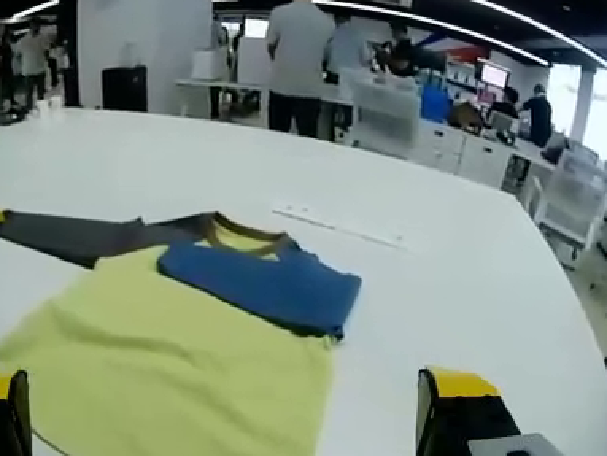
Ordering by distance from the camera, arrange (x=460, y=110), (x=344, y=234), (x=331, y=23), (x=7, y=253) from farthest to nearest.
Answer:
(x=460, y=110)
(x=331, y=23)
(x=344, y=234)
(x=7, y=253)

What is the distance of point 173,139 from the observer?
100.3cm

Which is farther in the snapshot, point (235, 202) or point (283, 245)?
point (235, 202)

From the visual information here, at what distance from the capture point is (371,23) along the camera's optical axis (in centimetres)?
533.9

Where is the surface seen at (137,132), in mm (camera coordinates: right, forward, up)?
(-566, 1037, 341)

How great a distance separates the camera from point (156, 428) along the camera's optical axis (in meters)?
0.248

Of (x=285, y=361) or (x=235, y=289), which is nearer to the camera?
(x=285, y=361)

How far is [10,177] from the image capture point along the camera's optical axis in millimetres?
620

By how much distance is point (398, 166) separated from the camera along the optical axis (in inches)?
41.90

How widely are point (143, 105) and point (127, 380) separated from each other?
2.880 m

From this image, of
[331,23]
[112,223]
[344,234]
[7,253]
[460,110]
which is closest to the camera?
[7,253]

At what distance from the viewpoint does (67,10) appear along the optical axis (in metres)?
2.413

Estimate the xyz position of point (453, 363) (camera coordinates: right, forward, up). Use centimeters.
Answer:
(20.6, 38.5, -17.0)

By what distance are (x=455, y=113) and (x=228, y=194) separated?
2.164 meters

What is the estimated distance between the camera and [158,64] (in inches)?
100.57

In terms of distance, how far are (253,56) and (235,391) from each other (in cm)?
255.2

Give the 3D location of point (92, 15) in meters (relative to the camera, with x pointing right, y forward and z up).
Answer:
(-1.870, 2.273, 2.100)

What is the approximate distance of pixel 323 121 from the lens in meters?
2.732

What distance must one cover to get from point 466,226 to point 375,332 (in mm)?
474

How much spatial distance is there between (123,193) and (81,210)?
108mm

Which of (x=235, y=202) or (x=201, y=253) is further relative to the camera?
(x=235, y=202)

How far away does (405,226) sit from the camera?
0.699m

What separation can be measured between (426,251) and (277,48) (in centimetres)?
179.8
